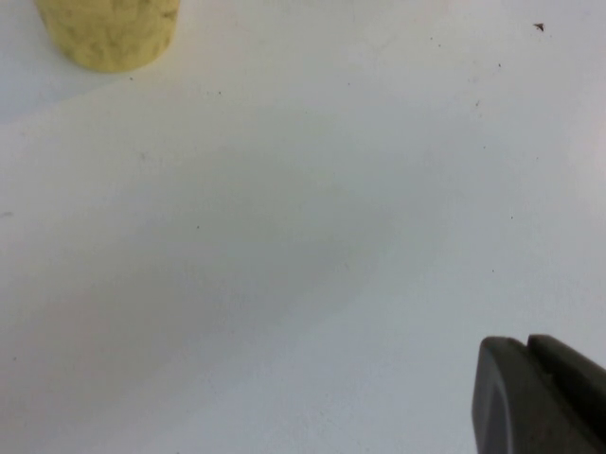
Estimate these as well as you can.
Question: The yellow cup at (112,33) and the spot at pixel (438,84): which one is nearer to the camera?
Answer: the yellow cup at (112,33)

Question: Which of these is closer to the viewer: the spot at pixel (493,18) or the spot at pixel (546,317)?
Answer: the spot at pixel (546,317)

Question: The spot at pixel (421,188) to the yellow cup at (112,33), how far?
Answer: 6.2in

Question: I'm wondering how far the spot at pixel (493,18) is from the spot at pixel (68,433).
Answer: 12.1in

Question: i need the depth for the spot at pixel (70,342)
Answer: 8.9in

Question: Tell me how far into the scene the spot at pixel (26,196) sits, measured from the camera.
Answer: 9.8in

Question: Say which is nearer to the lens: the spot at pixel (421,188) or the spot at pixel (68,433).
Answer: the spot at pixel (68,433)

